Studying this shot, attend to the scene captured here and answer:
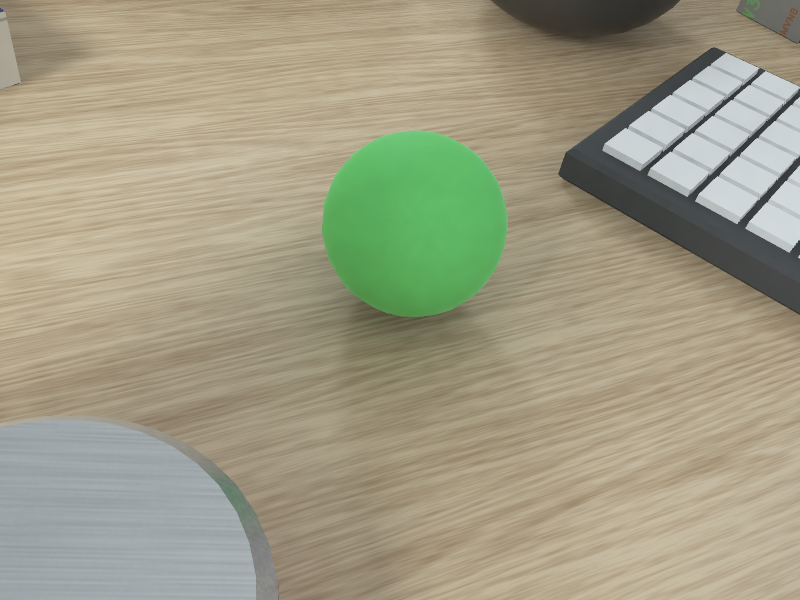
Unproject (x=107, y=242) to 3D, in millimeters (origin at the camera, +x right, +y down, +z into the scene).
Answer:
(-89, -18, 243)

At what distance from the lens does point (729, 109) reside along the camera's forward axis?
12.61 inches

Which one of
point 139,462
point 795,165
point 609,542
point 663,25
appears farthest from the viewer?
point 663,25

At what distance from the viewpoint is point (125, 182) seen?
26.4 centimetres

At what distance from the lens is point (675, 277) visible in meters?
0.269

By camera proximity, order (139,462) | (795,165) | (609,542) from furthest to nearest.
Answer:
1. (795,165)
2. (609,542)
3. (139,462)

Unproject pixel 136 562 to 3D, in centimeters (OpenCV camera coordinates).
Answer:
(-4.6, 4.6, 14.0)

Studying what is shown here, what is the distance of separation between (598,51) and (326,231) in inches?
8.62

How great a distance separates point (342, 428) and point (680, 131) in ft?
0.599

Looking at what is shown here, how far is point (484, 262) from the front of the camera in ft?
0.700

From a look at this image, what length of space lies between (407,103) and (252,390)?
6.16 inches

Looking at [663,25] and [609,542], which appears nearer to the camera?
[609,542]

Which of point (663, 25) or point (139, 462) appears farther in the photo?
point (663, 25)

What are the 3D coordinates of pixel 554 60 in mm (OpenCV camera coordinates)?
(71, -110, 365)

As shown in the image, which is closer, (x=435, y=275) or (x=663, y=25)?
(x=435, y=275)

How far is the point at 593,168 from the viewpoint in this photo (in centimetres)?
28.7

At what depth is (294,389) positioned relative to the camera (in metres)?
0.214

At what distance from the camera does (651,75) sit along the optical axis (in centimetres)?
36.8

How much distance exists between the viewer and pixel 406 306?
0.216m

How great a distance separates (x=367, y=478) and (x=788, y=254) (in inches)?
6.40

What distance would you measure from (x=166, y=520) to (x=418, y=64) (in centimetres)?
25.0

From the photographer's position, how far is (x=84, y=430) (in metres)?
0.157
